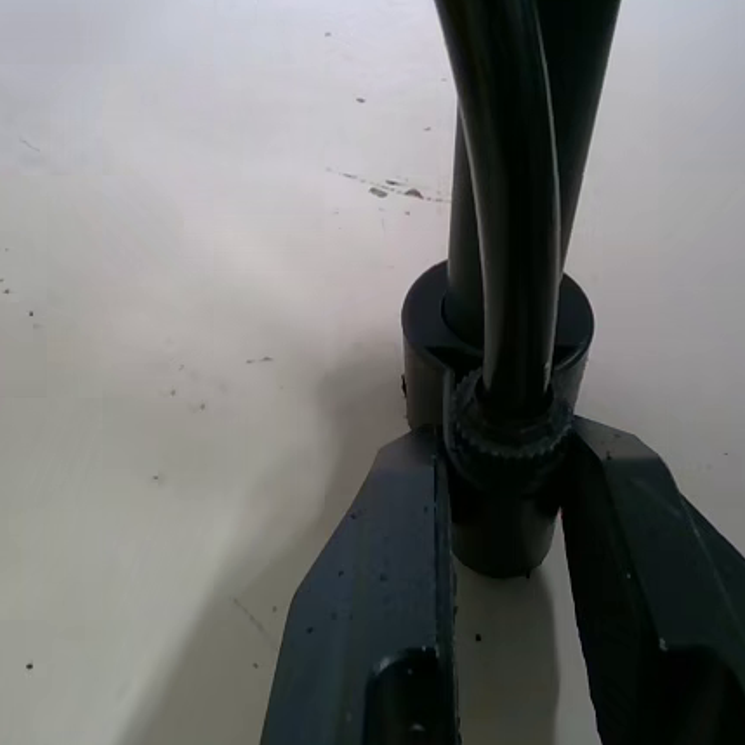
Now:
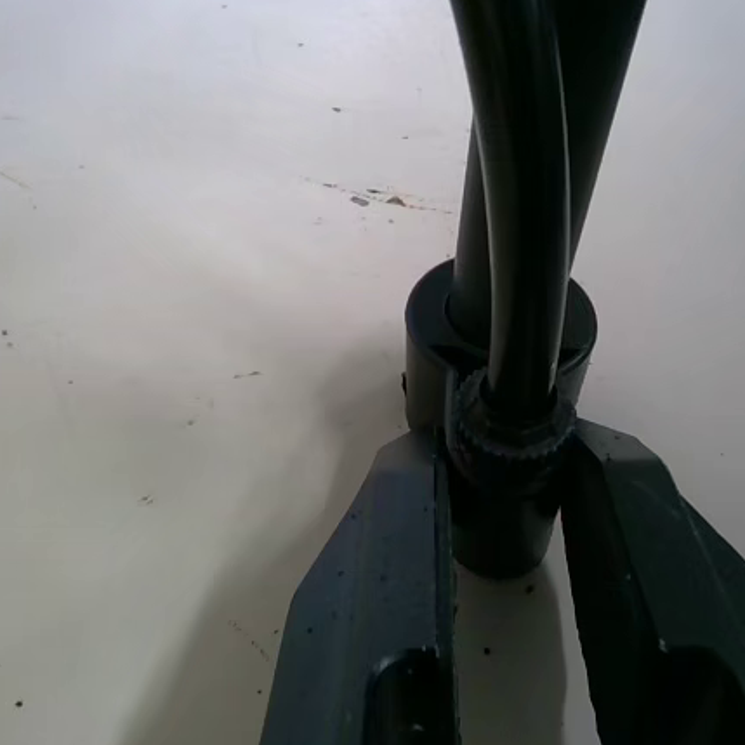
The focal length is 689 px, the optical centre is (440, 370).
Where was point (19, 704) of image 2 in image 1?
[34, 669]
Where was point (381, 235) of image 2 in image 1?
[396, 227]
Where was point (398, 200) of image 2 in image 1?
[416, 192]
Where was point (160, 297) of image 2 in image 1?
[179, 285]
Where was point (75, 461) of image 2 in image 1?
[92, 441]
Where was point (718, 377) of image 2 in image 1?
[726, 378]
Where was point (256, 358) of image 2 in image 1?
[268, 347]
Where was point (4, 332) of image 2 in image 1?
[30, 313]
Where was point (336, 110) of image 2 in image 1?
[359, 100]
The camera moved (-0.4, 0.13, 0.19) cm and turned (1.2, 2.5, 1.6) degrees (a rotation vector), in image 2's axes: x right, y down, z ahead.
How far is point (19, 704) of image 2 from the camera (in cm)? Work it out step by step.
Same point in image 1: (34, 669)
Lens distortion: too large to triangulate
Depth by eye ≈ 8.4 cm
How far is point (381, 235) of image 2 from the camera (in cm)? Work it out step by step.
Same point in image 1: (396, 227)
Lens distortion: small
Without the rotation = (396, 227) rotated by (-1.2, -2.5, -1.6) degrees = (362, 243)
Disparity in x = 362 − 381 = -19 px
Pixels from centre = 362 − 440 = -78 px
Depth = (focal length × move right − pixels from centre × move ahead) ÷ disparity = (689 × (-0.4) − (-78) × 0.19) ÷ (-19) = (-275.6 − (-14.82)) ÷ (-19) = -260.78 ÷ (-19) = 13.7 cm
